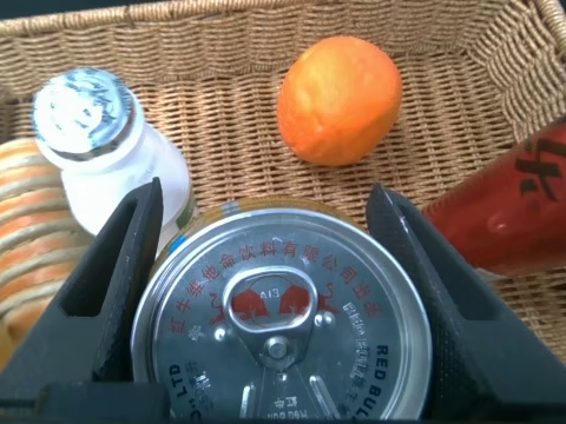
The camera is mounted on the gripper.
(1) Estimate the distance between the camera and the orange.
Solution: Depth: 0.206 m.
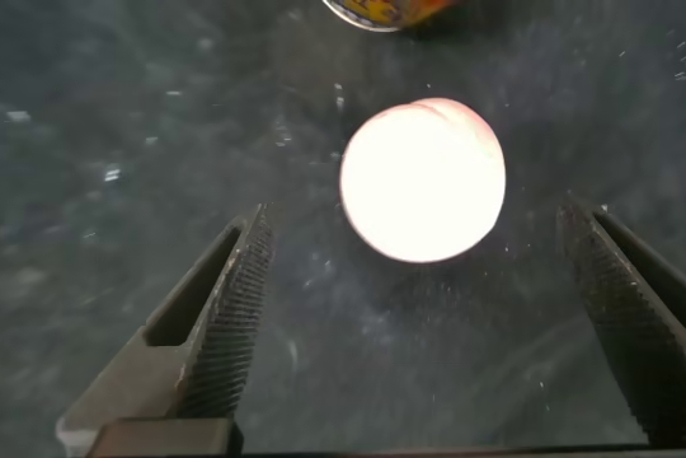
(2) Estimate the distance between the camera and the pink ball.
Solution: Depth: 0.161 m.
